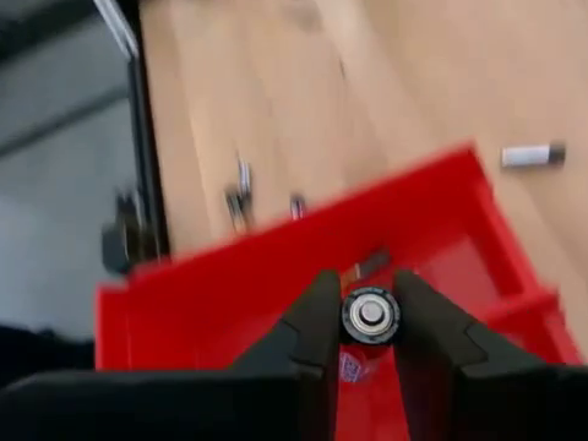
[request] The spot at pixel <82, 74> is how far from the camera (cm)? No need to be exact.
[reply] 207 cm
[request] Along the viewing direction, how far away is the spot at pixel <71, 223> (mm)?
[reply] 1707 mm
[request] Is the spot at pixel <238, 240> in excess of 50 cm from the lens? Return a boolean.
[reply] false
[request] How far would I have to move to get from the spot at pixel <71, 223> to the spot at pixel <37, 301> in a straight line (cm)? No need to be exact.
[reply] 32 cm
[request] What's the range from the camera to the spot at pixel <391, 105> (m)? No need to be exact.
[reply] 0.39 m
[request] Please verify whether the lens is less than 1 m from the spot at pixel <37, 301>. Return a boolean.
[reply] false
